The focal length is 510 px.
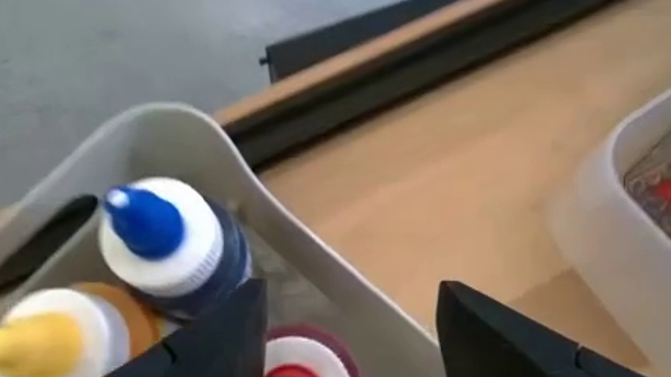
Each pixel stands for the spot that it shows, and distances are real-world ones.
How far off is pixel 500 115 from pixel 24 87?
123.9 cm

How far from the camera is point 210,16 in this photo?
4.058 feet

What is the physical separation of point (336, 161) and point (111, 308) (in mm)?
132

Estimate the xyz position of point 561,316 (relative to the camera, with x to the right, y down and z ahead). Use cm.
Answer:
(9.4, 5.3, 21.5)

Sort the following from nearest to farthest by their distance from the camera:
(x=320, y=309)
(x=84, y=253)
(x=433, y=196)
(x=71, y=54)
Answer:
(x=84, y=253), (x=320, y=309), (x=433, y=196), (x=71, y=54)

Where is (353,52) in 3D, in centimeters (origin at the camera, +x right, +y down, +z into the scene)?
(0.8, -6.1, 23.4)

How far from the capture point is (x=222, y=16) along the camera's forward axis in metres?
1.238

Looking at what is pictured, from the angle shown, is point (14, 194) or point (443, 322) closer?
point (443, 322)

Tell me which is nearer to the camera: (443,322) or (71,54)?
(443,322)

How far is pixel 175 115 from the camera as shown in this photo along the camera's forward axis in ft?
0.491

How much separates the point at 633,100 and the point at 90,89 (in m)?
1.173

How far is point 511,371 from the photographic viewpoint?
0.246 feet

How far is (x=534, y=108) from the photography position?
0.246 metres

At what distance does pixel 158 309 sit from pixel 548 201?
0.572ft

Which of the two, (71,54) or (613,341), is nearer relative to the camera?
(613,341)

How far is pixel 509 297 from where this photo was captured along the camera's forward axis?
21.6cm

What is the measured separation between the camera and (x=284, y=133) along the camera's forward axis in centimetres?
21.8

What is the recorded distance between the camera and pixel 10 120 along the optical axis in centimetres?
113.0

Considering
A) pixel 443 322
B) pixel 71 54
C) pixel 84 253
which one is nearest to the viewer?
pixel 443 322

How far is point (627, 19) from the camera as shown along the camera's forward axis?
0.264m

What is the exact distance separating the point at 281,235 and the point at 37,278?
3.31 inches

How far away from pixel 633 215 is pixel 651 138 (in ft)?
0.208

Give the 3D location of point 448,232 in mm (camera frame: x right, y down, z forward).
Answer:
(48, 19, 224)
